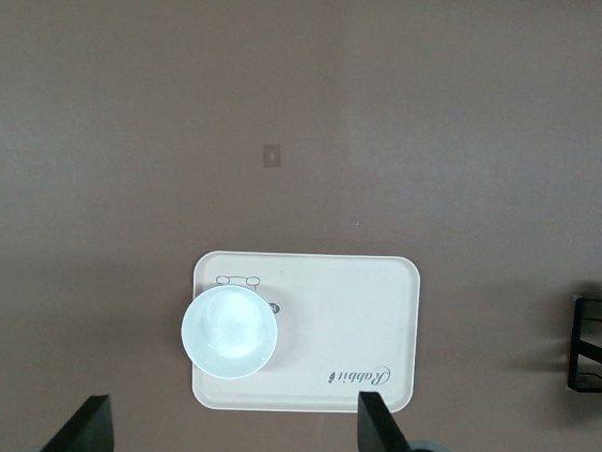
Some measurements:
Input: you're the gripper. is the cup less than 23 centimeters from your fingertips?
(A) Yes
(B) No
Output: B
